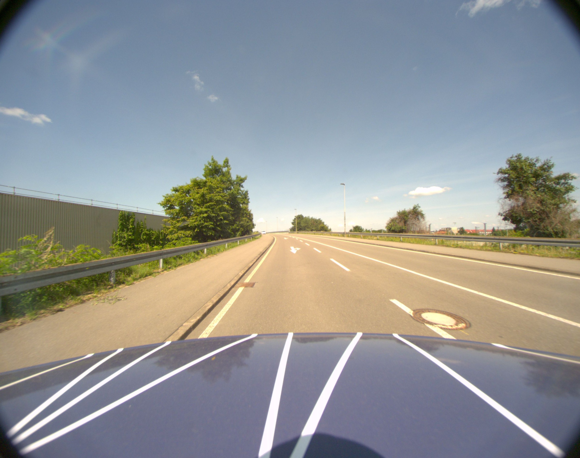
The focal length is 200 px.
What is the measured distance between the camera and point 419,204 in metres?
22.2

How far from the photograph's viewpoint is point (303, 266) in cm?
925

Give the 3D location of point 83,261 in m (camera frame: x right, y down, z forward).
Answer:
(-4.72, 0.69, 4.62)

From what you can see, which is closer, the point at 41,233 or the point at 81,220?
the point at 41,233

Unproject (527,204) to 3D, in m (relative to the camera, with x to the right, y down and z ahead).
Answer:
(12.49, -1.43, 10.77)

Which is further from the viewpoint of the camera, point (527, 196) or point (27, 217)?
point (27, 217)

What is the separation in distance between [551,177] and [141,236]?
4144 cm

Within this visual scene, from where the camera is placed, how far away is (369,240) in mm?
22356

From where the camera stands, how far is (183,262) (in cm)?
910

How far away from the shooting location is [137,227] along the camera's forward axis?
3019 centimetres

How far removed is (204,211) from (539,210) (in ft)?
68.2

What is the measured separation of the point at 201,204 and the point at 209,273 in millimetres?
13337

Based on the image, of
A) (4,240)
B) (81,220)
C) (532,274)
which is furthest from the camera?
(81,220)

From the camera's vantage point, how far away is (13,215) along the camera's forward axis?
17851 millimetres

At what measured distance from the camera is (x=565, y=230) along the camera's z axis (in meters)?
9.88

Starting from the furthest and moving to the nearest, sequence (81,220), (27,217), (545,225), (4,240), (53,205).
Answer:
(81,220) → (53,205) → (27,217) → (4,240) → (545,225)

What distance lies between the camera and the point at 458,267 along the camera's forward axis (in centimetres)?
784

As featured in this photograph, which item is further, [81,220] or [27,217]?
[81,220]

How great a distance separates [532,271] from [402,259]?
429cm

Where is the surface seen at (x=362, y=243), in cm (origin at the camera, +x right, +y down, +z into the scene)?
(679, 115, 1936)

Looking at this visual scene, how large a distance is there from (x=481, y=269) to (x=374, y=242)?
13.1 meters

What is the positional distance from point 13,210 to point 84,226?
5622 millimetres

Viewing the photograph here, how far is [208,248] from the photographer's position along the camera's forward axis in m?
11.1
